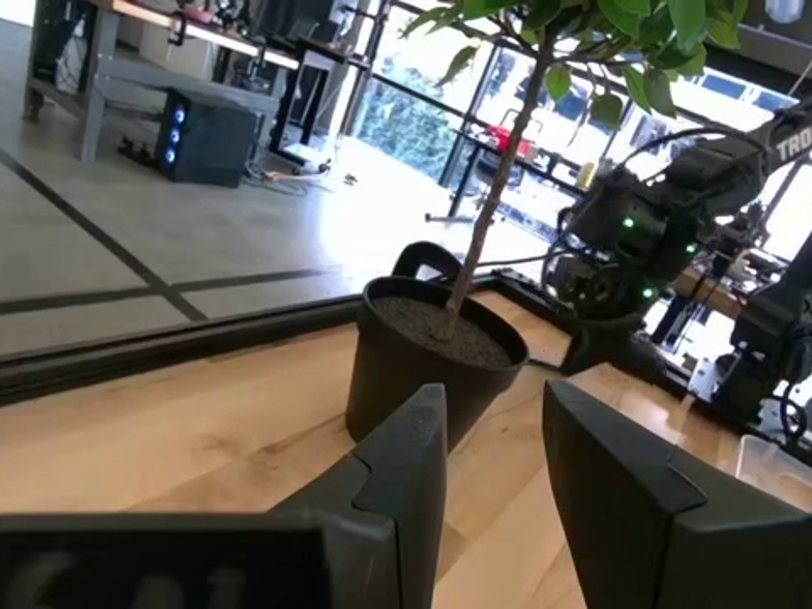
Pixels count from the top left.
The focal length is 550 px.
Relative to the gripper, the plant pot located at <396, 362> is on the left.
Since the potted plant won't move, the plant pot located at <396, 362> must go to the right in the image to meet it.
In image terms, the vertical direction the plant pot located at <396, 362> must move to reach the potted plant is up.
